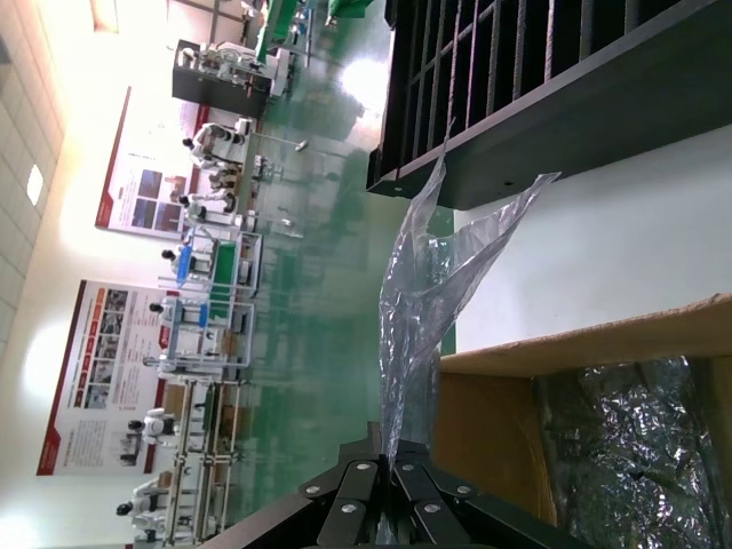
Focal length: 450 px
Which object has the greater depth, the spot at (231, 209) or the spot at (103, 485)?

The spot at (103, 485)

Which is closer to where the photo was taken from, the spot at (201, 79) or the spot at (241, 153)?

The spot at (241, 153)

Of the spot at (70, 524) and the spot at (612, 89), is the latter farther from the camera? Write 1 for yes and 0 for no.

0

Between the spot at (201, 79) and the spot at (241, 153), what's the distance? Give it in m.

Roughly 3.21 m

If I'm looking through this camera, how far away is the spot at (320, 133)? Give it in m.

Roughly 4.95 m

